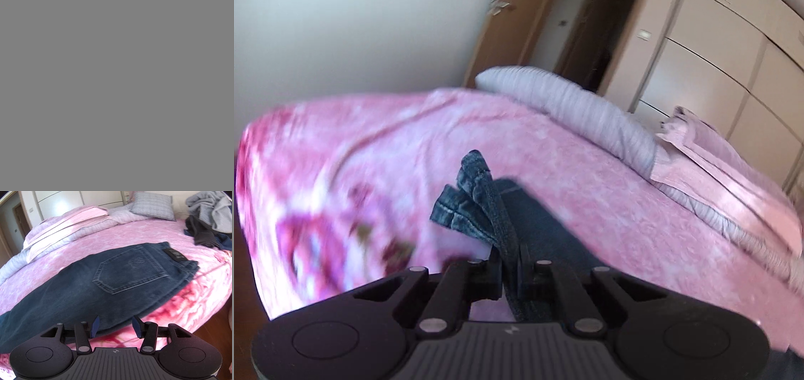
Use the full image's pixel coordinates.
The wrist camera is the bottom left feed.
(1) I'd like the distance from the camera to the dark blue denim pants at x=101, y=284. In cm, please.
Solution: about 25.2 centimetres
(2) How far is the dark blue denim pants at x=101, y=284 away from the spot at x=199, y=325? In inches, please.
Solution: about 9.4 inches
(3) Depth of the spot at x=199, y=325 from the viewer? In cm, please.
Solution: about 16.5 centimetres
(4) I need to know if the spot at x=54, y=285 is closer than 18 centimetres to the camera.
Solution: no
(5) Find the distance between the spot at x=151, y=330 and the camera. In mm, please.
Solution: about 79 millimetres
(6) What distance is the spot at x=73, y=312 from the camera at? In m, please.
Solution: about 0.215 metres
